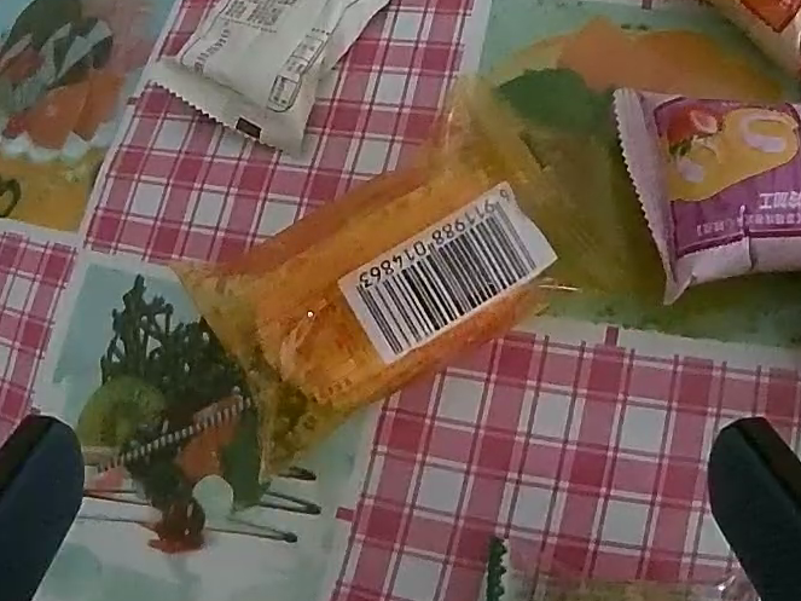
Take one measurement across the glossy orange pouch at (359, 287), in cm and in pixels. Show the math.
Physical span ≈ 10.2 cm
Opposite edges: (243, 365), (542, 167)
Span in pixels = √((542 − 243)² + (365 − 167)²) = 359 px
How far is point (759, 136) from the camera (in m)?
0.19
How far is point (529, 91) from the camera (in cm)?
25.4
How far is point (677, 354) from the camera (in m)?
0.21
